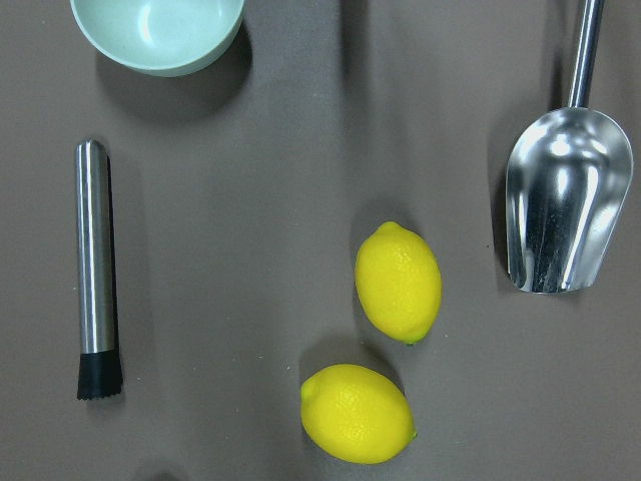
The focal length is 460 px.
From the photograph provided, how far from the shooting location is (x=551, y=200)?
373 millimetres

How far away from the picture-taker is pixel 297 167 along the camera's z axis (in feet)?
1.301

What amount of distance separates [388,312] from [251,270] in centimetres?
12.3

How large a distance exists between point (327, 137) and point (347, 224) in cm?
7.7

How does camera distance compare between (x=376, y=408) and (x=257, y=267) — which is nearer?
(x=376, y=408)

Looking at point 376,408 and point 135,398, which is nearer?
point 376,408

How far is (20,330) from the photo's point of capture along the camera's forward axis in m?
0.384

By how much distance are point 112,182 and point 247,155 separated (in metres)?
0.117

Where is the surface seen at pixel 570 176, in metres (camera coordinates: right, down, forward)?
(0.198, -0.050, 0.369)

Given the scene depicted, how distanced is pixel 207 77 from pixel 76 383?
27.9 centimetres

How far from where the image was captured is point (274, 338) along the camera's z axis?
0.385m

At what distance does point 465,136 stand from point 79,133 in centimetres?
33.2

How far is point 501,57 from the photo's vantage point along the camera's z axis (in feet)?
1.330

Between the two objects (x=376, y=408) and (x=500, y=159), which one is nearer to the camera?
(x=376, y=408)

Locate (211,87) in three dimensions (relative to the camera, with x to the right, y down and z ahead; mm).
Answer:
(-95, -131, 401)

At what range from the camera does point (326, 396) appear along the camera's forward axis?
0.331m

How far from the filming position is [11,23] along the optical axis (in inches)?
15.92

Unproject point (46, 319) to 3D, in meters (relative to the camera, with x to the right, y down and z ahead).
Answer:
(-0.229, 0.067, 0.385)

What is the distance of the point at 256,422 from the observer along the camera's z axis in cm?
38.0

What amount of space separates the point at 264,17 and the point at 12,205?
27.0 centimetres

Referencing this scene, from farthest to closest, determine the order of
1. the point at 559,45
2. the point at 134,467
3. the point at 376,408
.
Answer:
the point at 559,45 > the point at 134,467 > the point at 376,408

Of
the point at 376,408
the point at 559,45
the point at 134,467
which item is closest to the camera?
the point at 376,408

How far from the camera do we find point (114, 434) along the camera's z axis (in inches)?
14.88
